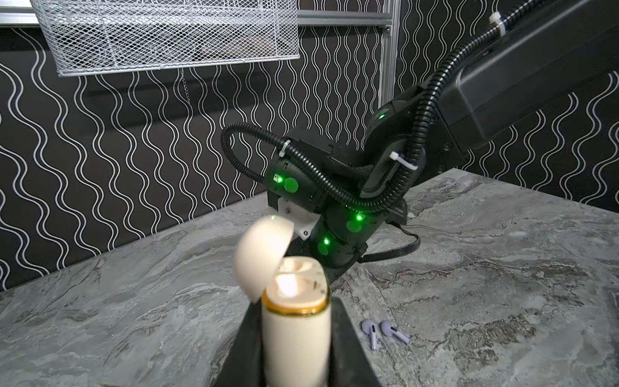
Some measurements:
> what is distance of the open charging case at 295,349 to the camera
0.067 meters
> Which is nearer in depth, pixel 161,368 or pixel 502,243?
Pixel 161,368
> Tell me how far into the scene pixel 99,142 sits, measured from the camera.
0.439 meters
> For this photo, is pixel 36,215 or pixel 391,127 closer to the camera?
Pixel 391,127
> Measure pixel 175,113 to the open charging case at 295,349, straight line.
0.561 meters
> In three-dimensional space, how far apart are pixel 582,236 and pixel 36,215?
0.975 meters
